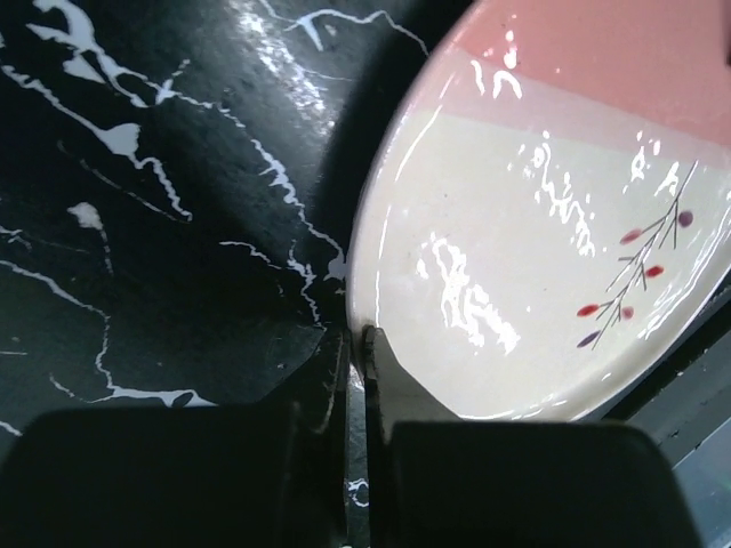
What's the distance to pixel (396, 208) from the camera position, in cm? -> About 13.3 centimeters.
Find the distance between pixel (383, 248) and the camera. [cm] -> About 13.8 centimeters.
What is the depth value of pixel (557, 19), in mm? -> About 125 millimeters.
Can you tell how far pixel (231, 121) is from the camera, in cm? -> About 11.1 centimeters.
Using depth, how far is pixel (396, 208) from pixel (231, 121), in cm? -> About 5.2 centimeters.
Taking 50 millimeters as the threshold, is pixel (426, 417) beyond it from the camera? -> Yes.
